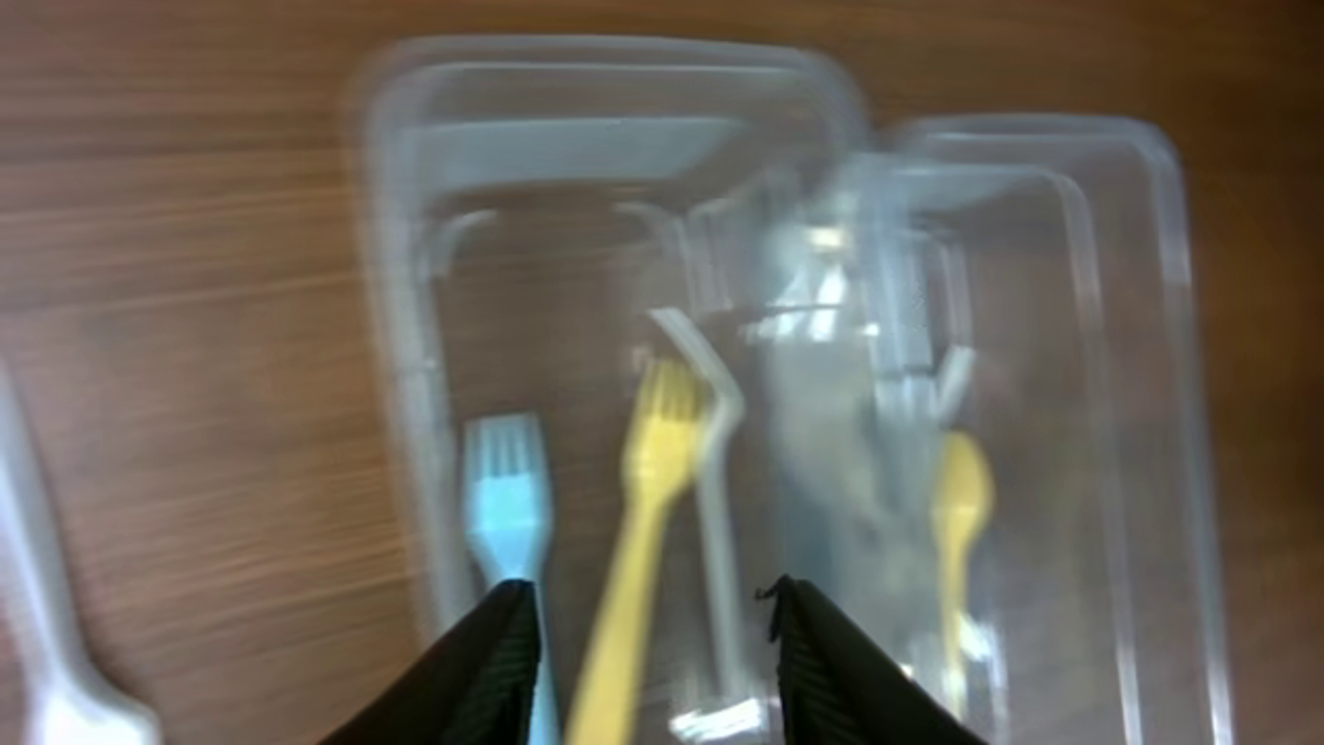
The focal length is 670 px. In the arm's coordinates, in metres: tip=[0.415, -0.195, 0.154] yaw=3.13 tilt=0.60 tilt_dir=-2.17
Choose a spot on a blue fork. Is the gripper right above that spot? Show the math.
Blue fork: pixel (507, 493)
Spot straight below the gripper: (503, 476)
Offset right in the image ≈ 0.002 m
Offset up in the image ≈ -0.006 m
Image right, in the arm's axes = (cos(yaw), sin(yaw)) = (cos(3.13), sin(3.13)) = (-1.000, 0.012)
Image up, in the arm's axes = (-sin(yaw), cos(yaw)) = (-0.012, -1.000)
Move = offset right × image right + offset up × image up = 0.002 × (-1.000, 0.012) + (-0.006) × (-0.012, -1.000) = (-0.002, 0.006) m
New position = tip + move = (0.415, -0.195) + (-0.002, 0.006) = (0.413, -0.189) m
Distance to move = √((-0.002)² + 0.006²) = 0.006 m
Lined up (within 0.02 m)? 0.006 < 0.02, so yes
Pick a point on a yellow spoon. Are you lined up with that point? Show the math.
Yellow spoon: pixel (963, 499)
Spot straight below the gripper: (503, 476)
Offset right in the image ≈ 0.204 m
Offset up in the image ≈ -0.016 m
Image right, in the arm's axes = (cos(yaw), sin(yaw)) = (cos(3.13), sin(3.13)) = (-1.000, 0.012)
Image up, in the arm's axes = (-sin(yaw), cos(yaw)) = (-0.012, -1.000)
Move = offset right × image right + offset up × image up = 0.204 × (-1.000, 0.012) + (-0.016) × (-0.012, -1.000) = (-0.204, 0.018) m
New position = tip + move = (0.415, -0.195) + (-0.204, 0.018) = (0.211, -0.177) m
Distance to move = √((-0.204)² + 0.018²) = 0.205 m
Lined up (within 0.02 m)? 0.205 ≥ 0.02, so no
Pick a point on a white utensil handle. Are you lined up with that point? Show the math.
White utensil handle: pixel (38, 601)
Spot straight below the gripper: (503, 476)
Offset right in the image ≈ -0.137 m
Offset up in the image ≈ -0.034 m
Image right, in the arm's axes = (cos(yaw), sin(yaw)) = (cos(3.13), sin(3.13)) = (-1.000, 0.012)
Image up, in the arm's axes = (-sin(yaw), cos(yaw)) = (-0.012, -1.000)
Move = offset right × image right + offset up × image up = -0.137 × (-1.000, 0.012) + (-0.034) × (-0.012, -1.000) = (0.137, 0.032) m
New position = tip + move = (0.415, -0.195) + (0.137, 0.032) = (0.552, -0.163) m
Distance to move = √(0.137² + 0.032²) = 0.141 m
Lined up (within 0.02 m)? 0.141 ≥ 0.02, so no
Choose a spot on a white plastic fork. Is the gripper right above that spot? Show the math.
White plastic fork: pixel (79, 712)
Spot straight below the gripper: (503, 476)
Offset right in the image ≈ -0.124 m
Offset up in the image ≈ -0.067 m
Image right, in the arm's axes = (cos(yaw), sin(yaw)) = (cos(3.13), sin(3.13)) = (-1.000, 0.012)
Image up, in the arm's axes = (-sin(yaw), cos(yaw)) = (-0.012, -1.000)
Move = offset right × image right + offset up × image up = -0.124 × (-1.000, 0.012) + (-0.067) × (-0.012, -1.000) = (0.125, 0.066) m
New position = tip + move = (0.415, -0.195) + (0.125, 0.066) = (0.540, -0.129) m
Distance to move = √(0.125² + 0.066²) = 0.141 m
Lined up (within 0.02 m)? 0.141 ≥ 0.02, so no
